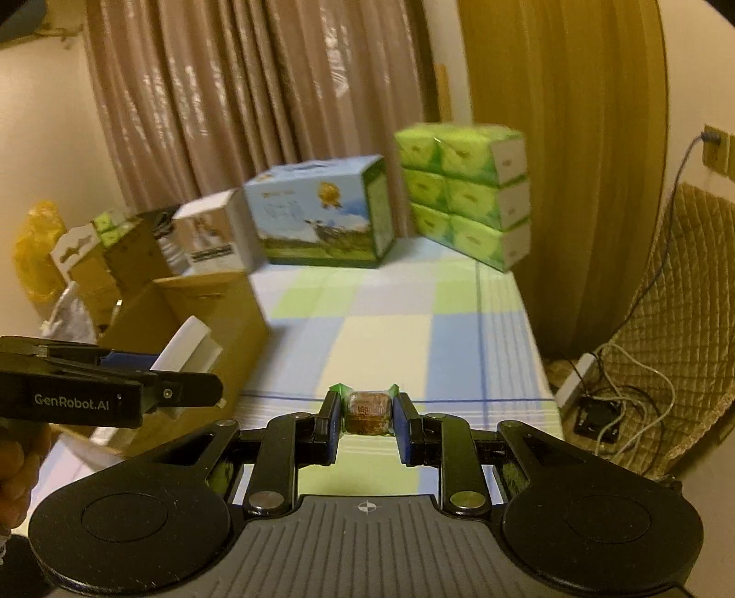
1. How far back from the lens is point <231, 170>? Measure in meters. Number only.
1.549
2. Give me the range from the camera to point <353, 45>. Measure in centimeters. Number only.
110.7
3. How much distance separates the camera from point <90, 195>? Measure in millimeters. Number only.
1449
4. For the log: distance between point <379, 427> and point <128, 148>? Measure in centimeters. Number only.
220.8
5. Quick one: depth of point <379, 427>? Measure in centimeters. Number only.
12.4
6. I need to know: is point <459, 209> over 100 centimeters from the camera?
no
